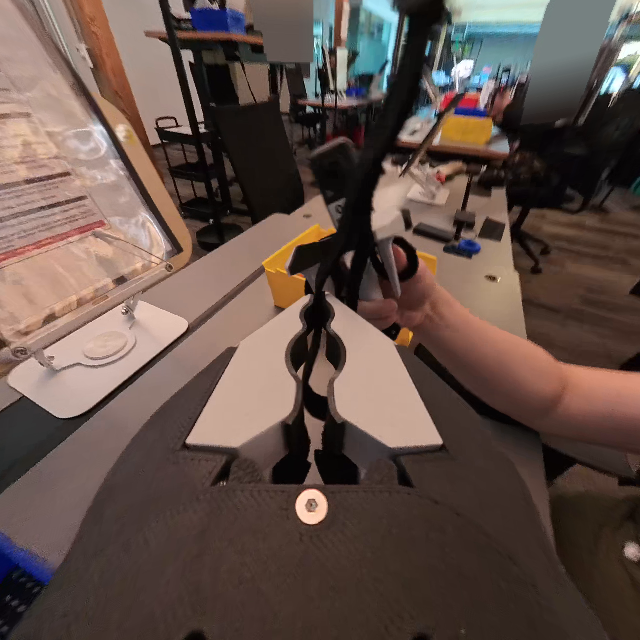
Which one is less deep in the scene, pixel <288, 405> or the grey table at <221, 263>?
Pixel <288, 405>, I think.
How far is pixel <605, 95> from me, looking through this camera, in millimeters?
Around 1589 mm.
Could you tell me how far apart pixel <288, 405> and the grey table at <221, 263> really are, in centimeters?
Roughly 67.2 cm in a straight line.
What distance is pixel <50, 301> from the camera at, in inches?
The camera is 12.0 in from pixel <50, 301>.
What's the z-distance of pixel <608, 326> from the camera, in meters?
Roughly 1.638 m.
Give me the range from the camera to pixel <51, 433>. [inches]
The depth is 13.9 in.
